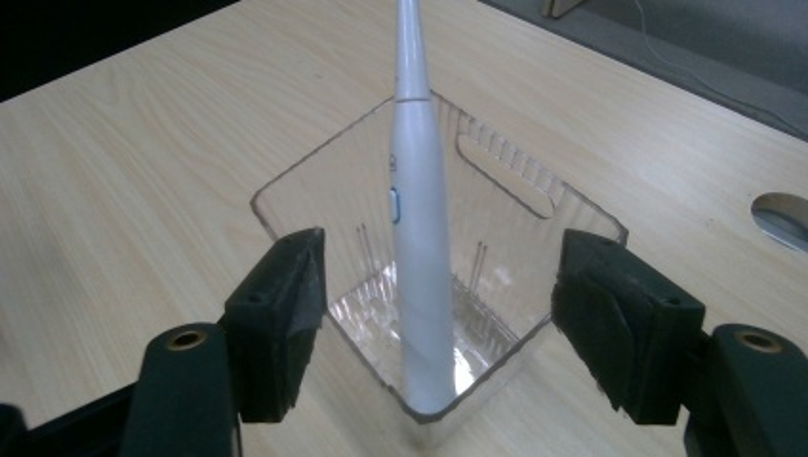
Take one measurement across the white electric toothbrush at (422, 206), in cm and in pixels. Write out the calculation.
True span ≈ 2.3 cm
Edges: (392, 209), (447, 205)
Span in pixels = √((447 - 392)² + (209 - 205)²) = 55 px
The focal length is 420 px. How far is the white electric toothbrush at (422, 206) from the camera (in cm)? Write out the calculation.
Depth = focal length × true span / span in pixels = 420 × 2.3 / 55 = 17.6 cm
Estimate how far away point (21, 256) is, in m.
0.278
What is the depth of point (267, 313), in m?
0.067
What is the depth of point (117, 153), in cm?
33.2
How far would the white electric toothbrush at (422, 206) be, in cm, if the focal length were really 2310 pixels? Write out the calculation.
Depth = focal length × true span / span in pixels = 2310 × 2.3 / 55 = 96.6 cm
